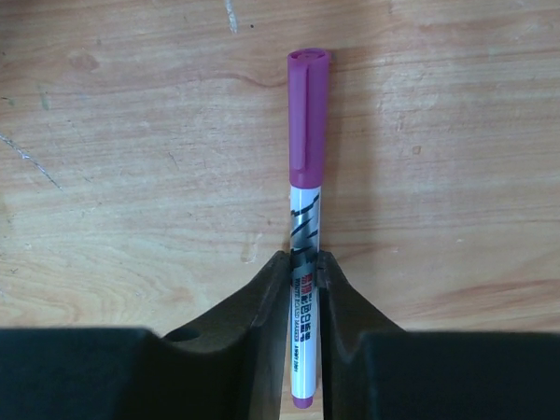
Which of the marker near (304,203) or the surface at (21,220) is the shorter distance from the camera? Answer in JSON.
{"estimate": "marker near (304,203)"}
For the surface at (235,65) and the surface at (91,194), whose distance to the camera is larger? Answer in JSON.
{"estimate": "surface at (91,194)"}
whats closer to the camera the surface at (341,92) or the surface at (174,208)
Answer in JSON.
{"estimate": "surface at (341,92)"}
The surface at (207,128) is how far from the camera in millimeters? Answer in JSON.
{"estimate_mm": 136}
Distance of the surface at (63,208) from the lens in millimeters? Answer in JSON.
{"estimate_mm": 157}
